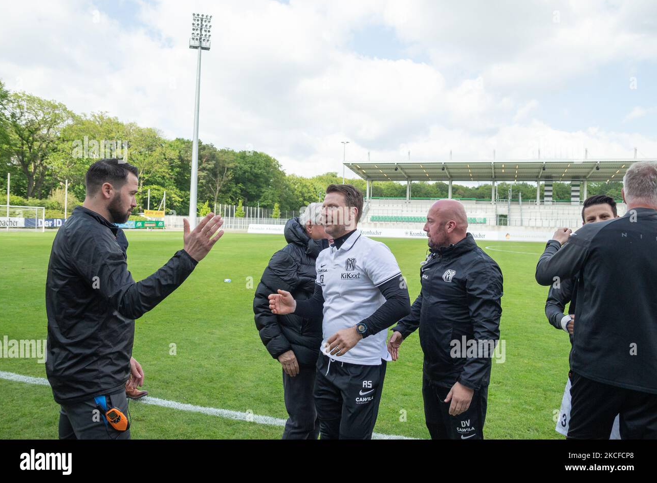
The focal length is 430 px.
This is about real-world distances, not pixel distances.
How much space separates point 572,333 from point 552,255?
1.33 m

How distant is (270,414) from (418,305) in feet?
6.80

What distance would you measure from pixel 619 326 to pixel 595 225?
0.61 metres

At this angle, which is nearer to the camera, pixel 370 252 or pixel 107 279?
pixel 107 279

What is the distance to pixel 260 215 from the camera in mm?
77819

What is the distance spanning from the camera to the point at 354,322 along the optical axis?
3016 mm

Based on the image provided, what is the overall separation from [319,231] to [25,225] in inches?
1917

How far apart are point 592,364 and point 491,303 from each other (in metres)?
0.67

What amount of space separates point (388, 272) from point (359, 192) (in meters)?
0.66

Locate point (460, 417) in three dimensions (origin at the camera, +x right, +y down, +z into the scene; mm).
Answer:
(924, 1228, 2989)

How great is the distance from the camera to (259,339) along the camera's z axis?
744 centimetres

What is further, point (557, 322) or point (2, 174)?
point (2, 174)

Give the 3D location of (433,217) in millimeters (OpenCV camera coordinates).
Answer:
(798, -181, 3260)

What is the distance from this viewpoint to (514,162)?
57.1m

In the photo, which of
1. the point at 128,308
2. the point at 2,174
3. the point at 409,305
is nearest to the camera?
the point at 128,308

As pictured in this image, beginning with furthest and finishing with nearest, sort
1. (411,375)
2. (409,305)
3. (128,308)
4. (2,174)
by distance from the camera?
1. (2,174)
2. (411,375)
3. (409,305)
4. (128,308)

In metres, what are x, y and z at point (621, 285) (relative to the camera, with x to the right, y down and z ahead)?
(1.70, 0.25, 2.48)

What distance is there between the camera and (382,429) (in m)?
4.28

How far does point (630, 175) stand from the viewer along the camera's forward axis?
8.92 ft

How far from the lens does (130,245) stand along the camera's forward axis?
2493 cm

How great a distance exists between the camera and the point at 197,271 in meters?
15.4

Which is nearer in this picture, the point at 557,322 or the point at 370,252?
the point at 370,252

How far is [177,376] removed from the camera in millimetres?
5622
